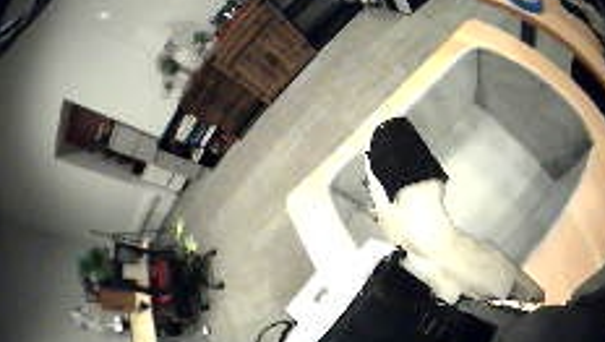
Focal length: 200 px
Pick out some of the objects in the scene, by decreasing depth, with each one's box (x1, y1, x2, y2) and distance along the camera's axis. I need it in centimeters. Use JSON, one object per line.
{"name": "green potted plant", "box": [172, 219, 198, 266], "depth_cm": 245.8}
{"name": "green potted plant", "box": [156, 29, 214, 94], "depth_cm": 161.5}

